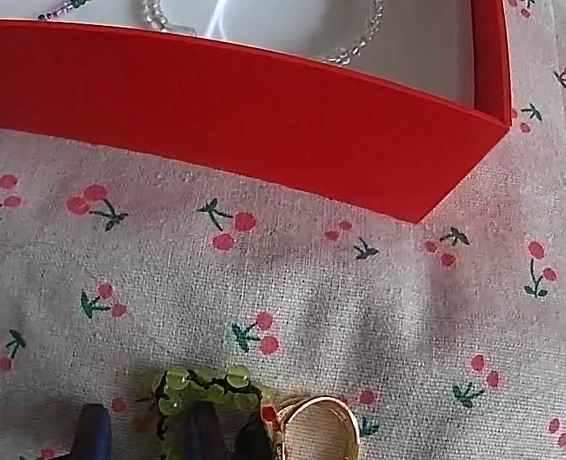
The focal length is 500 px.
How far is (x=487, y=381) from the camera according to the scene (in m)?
0.117

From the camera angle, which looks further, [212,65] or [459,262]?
[459,262]

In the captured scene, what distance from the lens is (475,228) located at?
0.138 metres

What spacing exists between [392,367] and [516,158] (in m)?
0.079

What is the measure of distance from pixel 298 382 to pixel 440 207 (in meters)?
0.065

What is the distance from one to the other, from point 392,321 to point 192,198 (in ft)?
0.199

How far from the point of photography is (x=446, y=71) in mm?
108

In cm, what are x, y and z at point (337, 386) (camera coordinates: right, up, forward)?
(1.4, -3.7, 11.6)

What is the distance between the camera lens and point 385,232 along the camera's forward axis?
0.134 metres

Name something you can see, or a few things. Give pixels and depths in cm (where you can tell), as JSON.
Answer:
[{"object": "gold ring", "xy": [313, 441]}, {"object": "red box", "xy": [171, 120], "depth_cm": 11.3}]

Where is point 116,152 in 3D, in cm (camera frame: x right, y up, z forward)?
(-4.6, 2.2, 13.3)

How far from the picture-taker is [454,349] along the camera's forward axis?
0.120 m

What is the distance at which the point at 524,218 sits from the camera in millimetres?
139

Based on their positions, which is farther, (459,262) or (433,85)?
(459,262)

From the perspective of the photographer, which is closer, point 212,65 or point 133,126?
point 212,65

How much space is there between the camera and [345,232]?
13.1 cm

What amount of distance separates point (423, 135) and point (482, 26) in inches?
1.45

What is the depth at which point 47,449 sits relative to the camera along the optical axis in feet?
0.336
